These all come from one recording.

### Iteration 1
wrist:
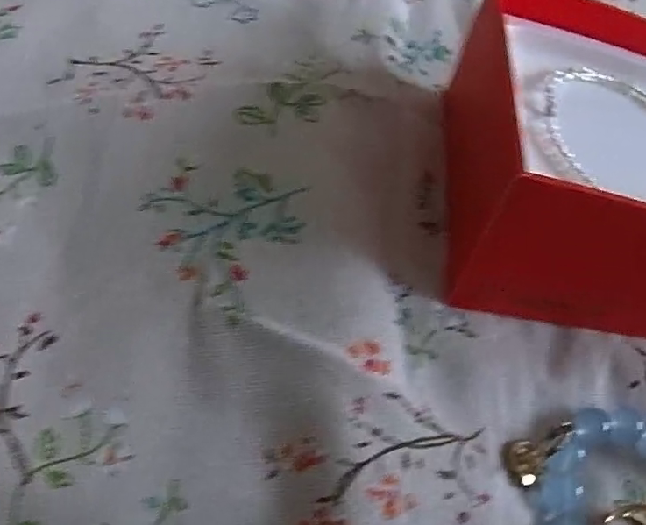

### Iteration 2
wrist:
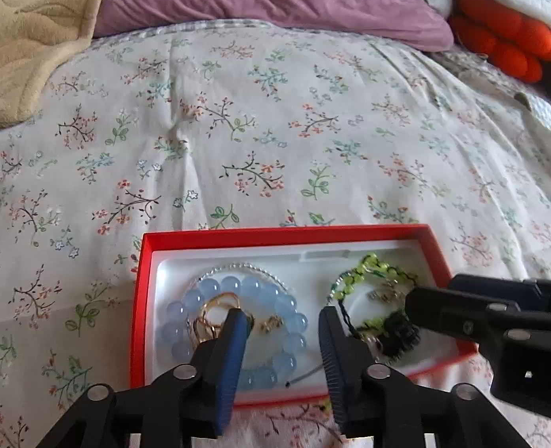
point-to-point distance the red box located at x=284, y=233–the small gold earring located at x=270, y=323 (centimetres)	5.1
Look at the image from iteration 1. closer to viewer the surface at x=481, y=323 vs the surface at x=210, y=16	surface at x=481, y=323
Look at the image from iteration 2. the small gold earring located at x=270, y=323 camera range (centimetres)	14.3
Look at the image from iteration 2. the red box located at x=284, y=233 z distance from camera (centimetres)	16.4
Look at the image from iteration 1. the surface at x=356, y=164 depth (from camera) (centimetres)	19.9
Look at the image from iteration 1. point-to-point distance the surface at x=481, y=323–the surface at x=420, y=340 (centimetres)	2.0
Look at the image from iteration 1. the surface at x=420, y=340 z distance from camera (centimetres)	17.4
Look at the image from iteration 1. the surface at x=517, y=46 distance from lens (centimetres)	19.3
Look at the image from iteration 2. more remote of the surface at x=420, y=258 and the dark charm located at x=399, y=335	surface at x=420, y=258
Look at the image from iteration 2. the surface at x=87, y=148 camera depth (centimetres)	26.0
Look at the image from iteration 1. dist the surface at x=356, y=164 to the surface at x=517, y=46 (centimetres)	6.5
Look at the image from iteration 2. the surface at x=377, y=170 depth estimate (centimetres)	27.7
